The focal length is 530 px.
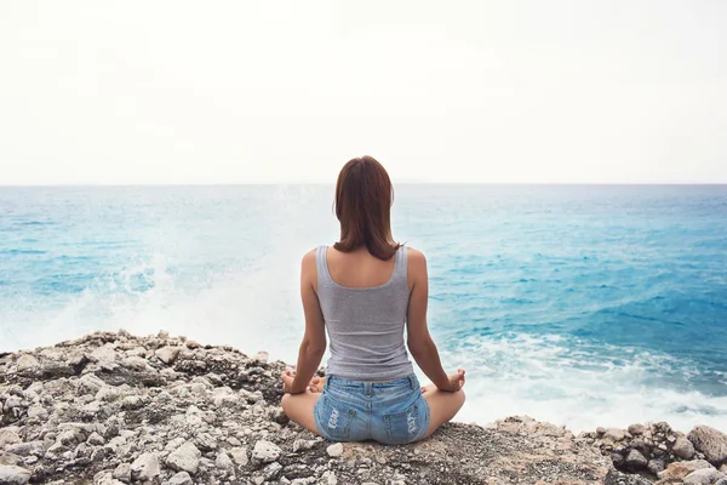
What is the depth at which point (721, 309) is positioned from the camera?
676 inches

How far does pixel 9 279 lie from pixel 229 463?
21.1m

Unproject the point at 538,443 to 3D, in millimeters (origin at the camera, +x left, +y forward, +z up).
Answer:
(-1222, 3664, -1399)

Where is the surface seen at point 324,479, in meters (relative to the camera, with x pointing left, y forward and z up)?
(0.22, 2.92, -1.32)

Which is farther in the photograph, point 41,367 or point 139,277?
point 139,277

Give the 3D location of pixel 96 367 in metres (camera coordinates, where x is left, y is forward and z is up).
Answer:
(2.11, 4.15, -0.99)

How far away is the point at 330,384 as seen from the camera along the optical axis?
10.6 feet

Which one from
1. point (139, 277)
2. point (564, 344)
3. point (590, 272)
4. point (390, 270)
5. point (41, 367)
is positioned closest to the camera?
point (390, 270)

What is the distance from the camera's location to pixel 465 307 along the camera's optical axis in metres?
16.4

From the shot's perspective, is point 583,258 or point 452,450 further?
point 583,258

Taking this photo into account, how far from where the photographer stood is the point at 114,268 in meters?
21.5

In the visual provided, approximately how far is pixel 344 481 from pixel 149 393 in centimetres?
177

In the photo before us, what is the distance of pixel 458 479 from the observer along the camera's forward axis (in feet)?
9.84

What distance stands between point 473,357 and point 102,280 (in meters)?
14.1

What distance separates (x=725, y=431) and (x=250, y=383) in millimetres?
7071

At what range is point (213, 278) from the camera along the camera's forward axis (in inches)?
687

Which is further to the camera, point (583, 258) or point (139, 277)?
point (583, 258)

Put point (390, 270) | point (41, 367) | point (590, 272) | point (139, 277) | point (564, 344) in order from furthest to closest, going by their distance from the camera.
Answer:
point (590, 272)
point (139, 277)
point (564, 344)
point (41, 367)
point (390, 270)

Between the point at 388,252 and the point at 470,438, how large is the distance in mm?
1508

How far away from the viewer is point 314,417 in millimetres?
3312

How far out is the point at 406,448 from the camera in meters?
3.23

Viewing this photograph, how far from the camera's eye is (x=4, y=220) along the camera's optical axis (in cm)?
3944

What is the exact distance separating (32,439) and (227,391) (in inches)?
53.5
